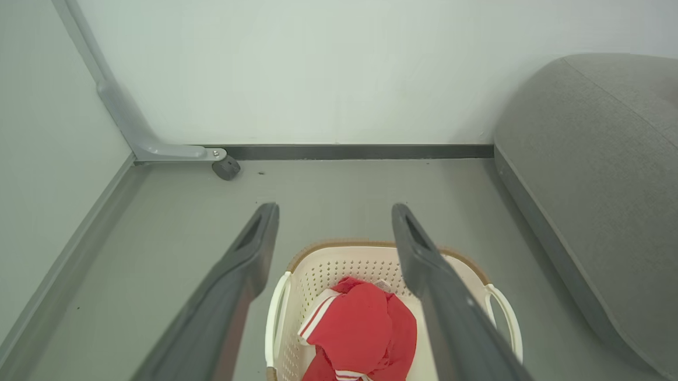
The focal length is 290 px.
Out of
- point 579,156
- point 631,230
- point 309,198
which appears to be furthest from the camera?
point 309,198

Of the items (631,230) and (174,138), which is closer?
(631,230)

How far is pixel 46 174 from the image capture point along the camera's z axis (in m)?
0.427

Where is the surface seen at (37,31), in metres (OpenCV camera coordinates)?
(-0.467, -0.248, 0.406)

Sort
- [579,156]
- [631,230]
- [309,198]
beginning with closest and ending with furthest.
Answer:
[631,230] < [579,156] < [309,198]

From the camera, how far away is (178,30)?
1.730ft

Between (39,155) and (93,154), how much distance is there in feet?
0.366

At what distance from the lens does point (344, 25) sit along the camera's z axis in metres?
0.548

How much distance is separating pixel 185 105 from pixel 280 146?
0.235m

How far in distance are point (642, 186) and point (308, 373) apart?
549 mm

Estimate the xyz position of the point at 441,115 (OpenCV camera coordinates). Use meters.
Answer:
(0.253, -0.185, 0.711)

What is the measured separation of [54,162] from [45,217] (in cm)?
9.1

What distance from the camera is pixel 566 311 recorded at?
52.5 cm

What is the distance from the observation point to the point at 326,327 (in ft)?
1.357

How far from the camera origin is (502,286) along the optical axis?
556 millimetres

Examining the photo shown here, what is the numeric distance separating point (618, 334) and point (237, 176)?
78.5 centimetres

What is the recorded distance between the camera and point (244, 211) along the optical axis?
63.6 cm

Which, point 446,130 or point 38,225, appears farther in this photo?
point 446,130

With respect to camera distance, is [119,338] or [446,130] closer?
[119,338]

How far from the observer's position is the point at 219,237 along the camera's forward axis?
1.926 ft

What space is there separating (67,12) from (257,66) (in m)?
0.332

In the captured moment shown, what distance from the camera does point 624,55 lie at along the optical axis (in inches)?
21.40

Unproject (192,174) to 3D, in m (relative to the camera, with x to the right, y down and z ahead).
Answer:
(-0.371, -0.041, 0.708)
